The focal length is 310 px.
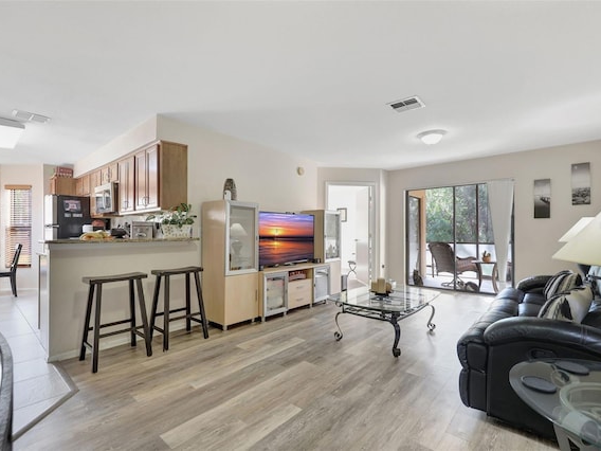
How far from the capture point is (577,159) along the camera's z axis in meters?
4.77

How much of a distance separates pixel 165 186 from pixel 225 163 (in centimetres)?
95

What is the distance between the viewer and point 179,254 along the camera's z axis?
379 cm

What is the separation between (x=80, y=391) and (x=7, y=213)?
5776 millimetres

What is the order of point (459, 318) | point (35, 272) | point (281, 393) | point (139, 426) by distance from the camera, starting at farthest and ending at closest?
point (35, 272) > point (459, 318) > point (281, 393) > point (139, 426)

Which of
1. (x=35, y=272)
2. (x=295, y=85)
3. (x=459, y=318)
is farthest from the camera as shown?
(x=35, y=272)

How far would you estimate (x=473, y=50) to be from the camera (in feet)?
7.47

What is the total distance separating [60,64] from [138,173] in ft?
5.47

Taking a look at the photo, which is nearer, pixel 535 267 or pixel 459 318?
pixel 459 318

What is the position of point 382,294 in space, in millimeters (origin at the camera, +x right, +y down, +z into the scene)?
(971, 822, 3637)

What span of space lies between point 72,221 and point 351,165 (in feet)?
17.0

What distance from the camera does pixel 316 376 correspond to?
2.58 m

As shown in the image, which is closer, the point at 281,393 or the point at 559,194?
the point at 281,393

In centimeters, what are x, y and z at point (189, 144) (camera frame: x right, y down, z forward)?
(-141, -103, 387)

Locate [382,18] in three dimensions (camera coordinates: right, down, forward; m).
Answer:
(0.52, -1.31, 1.94)

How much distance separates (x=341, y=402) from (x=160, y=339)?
2272mm

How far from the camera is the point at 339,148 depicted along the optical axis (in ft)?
16.5

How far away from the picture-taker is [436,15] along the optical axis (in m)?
1.91

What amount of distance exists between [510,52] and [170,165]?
347 cm

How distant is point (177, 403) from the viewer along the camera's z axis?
7.12ft

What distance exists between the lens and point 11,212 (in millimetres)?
6065

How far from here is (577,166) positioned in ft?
15.6

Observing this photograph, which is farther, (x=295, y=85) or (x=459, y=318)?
(x=459, y=318)
